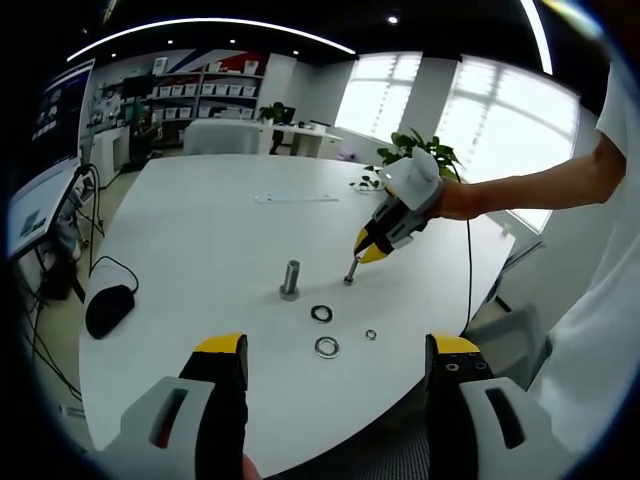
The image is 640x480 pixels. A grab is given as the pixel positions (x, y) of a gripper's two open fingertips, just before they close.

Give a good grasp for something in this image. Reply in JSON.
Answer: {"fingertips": [[274, 270], [309, 286]]}

